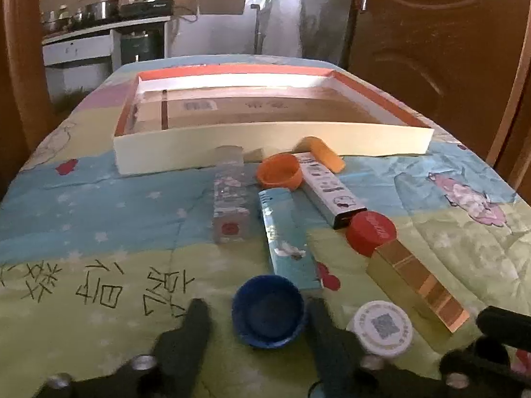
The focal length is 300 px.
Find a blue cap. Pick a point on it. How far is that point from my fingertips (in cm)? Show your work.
Where the fingertips would meet: pixel (258, 307), depth ≈ 13.1 cm
Blue cap: pixel (268, 315), depth ≈ 11.8 cm
Forward = object depth - fingertip depth = 11.8 - 13.1 = -1.3 cm
Right of the fingertips ≈ 0.4 cm
Down from the fingertips ≈ 0.0 cm
Straight-line distance = √(forward² + right² + down²) = √((-1.3)² + 0.4² + 0.0²) = 1.4 cm
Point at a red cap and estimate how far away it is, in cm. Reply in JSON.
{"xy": [370, 229], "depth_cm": 16.1}
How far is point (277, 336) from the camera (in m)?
0.115
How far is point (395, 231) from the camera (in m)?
0.163
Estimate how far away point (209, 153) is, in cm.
21.1
